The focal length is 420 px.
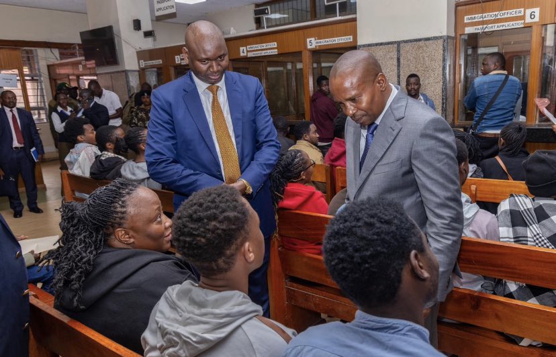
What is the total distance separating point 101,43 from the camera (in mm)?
9000

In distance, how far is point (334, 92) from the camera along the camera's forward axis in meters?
1.64

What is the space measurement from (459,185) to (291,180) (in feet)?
3.82

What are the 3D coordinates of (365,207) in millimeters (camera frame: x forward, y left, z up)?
(909, -192, -64)

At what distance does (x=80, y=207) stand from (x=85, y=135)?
157 inches

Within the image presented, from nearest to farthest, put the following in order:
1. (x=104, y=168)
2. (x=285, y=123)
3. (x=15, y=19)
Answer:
(x=104, y=168)
(x=285, y=123)
(x=15, y=19)

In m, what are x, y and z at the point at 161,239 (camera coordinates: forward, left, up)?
(1.82, 0.51, -0.27)

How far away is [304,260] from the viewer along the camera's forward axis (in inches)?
89.9

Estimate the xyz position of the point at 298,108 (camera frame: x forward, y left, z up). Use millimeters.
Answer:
(7801, -384, 1316)

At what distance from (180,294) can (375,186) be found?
84 cm

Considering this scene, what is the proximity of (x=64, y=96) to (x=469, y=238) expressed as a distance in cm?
798

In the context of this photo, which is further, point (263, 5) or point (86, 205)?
point (263, 5)

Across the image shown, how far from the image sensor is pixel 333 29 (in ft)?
21.3

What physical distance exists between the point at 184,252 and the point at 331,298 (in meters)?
1.30

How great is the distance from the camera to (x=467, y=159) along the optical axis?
2.19 metres

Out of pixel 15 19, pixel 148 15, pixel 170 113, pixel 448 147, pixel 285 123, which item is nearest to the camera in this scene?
pixel 448 147

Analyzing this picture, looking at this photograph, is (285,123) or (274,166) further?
(285,123)

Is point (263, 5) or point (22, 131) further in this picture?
point (263, 5)

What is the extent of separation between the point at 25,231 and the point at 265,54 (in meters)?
4.73

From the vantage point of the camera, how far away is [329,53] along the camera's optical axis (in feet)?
24.2

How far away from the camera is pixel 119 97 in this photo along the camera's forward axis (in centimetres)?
920

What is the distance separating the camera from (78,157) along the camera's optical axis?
493 centimetres

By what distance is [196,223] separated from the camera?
1.15 metres
